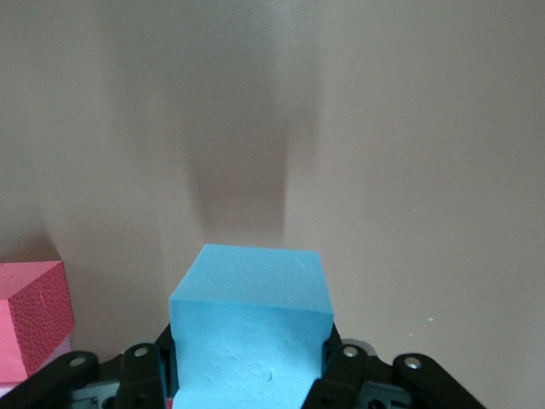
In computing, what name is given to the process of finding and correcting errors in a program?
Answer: Debugging
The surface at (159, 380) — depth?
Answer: 92 mm.
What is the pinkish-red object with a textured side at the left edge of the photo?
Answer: It is a block, only part of which is in view.
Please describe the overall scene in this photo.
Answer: A black gripper at the bottom of the view holds a light blue block. A pinkish-red block with a textured side is visible at the left edge. The background is a plain greyish-beige surface with soft shadows and faint reflections.
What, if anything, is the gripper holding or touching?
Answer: The gripper is holding a light blue block between its black fingers.
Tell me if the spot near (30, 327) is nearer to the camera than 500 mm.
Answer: yes
